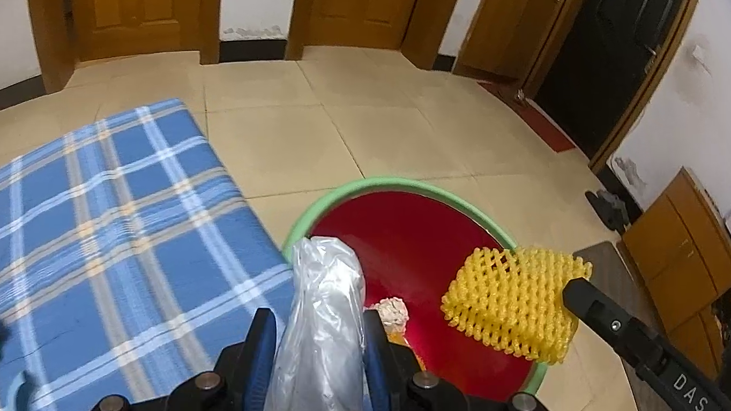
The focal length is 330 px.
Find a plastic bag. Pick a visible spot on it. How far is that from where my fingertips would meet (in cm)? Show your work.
Where the fingertips would meet: at (321, 319), depth ~ 13.1 cm
Plastic bag: at (314, 398), depth ~ 9.2 cm
Forward = object depth - fingertip depth = 9.2 - 13.1 = -3.9 cm
Right of the fingertips ~ -0.2 cm
Down from the fingertips ~ 1.6 cm
Straight-line distance = sqrt(forward**2 + right**2 + down**2) = sqrt((-3.9)**2 + (-0.2)**2 + 1.6**2) = 4.2 cm
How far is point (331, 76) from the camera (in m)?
1.567
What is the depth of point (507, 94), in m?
2.016
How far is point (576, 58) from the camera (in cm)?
168.1
